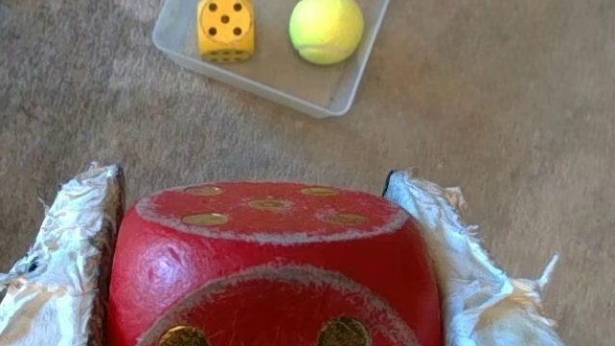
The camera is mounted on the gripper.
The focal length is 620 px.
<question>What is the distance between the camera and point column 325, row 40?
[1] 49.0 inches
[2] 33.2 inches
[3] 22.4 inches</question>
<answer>3</answer>
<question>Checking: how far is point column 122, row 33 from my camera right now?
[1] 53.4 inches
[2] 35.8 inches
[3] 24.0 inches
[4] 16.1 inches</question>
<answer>3</answer>
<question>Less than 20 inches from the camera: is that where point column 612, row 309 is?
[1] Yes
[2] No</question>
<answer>2</answer>
